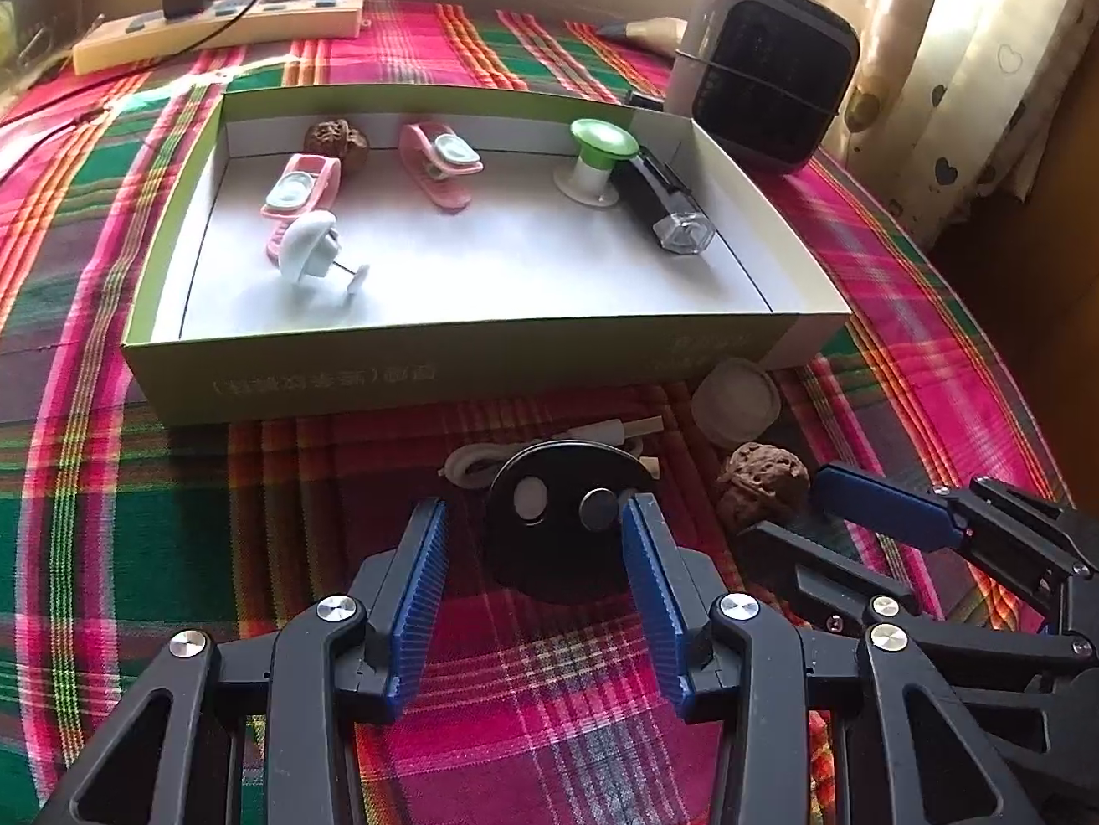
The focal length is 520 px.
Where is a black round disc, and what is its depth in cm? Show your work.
Position in the image: (564, 516)
Opposite edges: (541, 601), (583, 440)
Apparent size = sqrt((583 - 541)^2 + (601 - 440)^2) = 166 px
Real size: about 4.0 cm
Depth = focal length * real size / apparent size = 520 * 4.0 / 166 = 12.5 cm
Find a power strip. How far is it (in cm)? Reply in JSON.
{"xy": [262, 23], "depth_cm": 27.9}
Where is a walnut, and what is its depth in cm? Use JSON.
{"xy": [762, 482], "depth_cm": 13.1}
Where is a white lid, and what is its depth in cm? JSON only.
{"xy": [736, 399], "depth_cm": 15.9}
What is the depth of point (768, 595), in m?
0.136
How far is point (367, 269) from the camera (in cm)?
16.0
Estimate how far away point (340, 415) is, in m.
0.138
